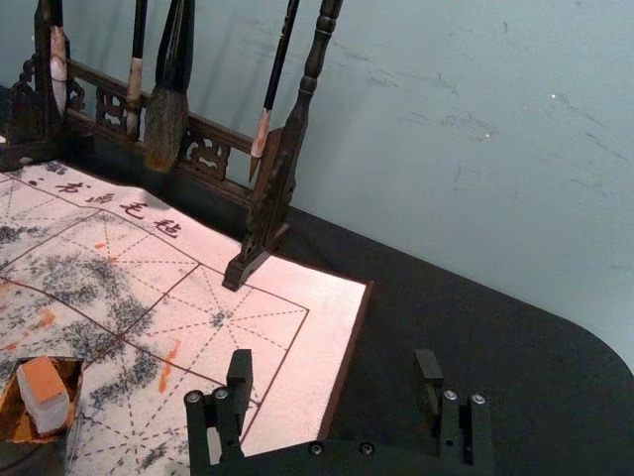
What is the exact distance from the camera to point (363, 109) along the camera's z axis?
0.40 m

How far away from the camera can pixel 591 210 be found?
38.1 cm

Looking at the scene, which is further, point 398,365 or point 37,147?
point 37,147

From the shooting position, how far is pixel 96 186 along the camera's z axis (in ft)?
1.24

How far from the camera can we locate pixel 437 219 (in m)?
0.42

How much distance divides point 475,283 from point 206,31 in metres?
0.40

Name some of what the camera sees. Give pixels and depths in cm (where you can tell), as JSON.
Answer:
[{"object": "block", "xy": [46, 399], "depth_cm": 15.2}, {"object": "box", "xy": [13, 420]}]

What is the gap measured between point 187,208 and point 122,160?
0.380 ft

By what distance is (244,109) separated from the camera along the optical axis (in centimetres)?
43.6

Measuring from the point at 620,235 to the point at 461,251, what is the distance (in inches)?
5.91

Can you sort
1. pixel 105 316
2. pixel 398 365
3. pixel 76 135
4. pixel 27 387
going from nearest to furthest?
pixel 27 387, pixel 105 316, pixel 398 365, pixel 76 135

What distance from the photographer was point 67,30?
46.0 centimetres

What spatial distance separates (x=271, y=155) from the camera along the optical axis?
30.3 cm

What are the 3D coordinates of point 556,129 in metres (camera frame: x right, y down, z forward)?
(0.226, -0.102, 0.361)

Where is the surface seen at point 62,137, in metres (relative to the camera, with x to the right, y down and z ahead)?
(-0.256, -0.102, 0.393)

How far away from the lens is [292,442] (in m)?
0.22

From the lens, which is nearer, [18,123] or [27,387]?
[27,387]

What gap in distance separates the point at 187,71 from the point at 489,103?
27.2cm
